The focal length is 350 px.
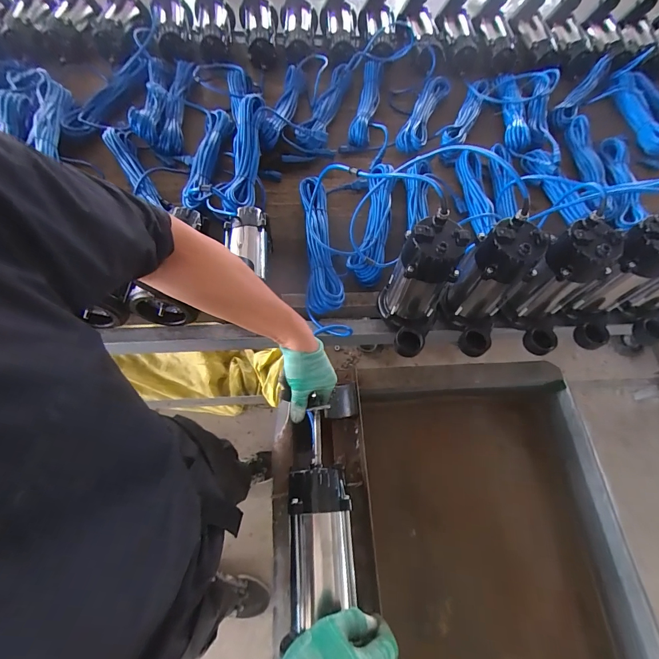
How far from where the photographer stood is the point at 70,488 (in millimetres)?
235

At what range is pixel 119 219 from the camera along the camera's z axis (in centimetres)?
32.8

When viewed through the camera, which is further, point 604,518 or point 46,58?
point 46,58

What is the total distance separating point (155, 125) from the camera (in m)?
0.863

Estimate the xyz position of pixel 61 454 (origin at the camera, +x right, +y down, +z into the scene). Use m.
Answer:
(-0.175, 0.082, 0.228)

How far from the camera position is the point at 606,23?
43.23 inches

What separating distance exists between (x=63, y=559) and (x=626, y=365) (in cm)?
203.7

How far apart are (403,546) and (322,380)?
0.437 meters

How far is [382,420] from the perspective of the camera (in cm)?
81.6

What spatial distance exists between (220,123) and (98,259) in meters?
0.779

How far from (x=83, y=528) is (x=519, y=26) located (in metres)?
1.535

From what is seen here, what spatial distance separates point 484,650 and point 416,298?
0.644 meters

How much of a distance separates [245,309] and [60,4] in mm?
1260

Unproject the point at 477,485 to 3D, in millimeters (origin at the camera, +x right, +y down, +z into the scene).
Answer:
(301, 317, 709)

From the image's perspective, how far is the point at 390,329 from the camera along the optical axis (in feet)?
2.359

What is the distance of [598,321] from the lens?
72.3 centimetres

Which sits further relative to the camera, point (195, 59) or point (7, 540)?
point (195, 59)

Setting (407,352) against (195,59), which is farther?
(195,59)

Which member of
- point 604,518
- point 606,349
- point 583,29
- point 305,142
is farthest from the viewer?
point 606,349

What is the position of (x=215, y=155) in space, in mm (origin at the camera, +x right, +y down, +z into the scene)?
(-281, -429, 862)

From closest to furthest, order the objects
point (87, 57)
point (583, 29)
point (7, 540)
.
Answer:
point (7, 540)
point (87, 57)
point (583, 29)

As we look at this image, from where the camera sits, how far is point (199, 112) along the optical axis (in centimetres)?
90.8

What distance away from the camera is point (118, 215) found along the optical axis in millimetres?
329
